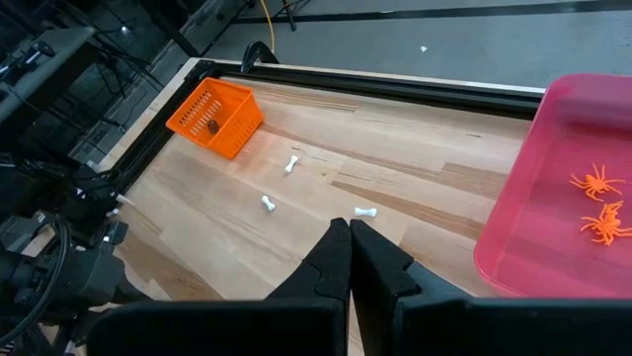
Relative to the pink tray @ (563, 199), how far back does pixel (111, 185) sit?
320 millimetres
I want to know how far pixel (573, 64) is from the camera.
1282 millimetres
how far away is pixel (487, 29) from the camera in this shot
1580 millimetres
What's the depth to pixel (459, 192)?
316 millimetres
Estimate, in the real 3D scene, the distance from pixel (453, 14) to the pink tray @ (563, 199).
1812 millimetres
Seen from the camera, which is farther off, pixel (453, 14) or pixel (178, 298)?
pixel (453, 14)
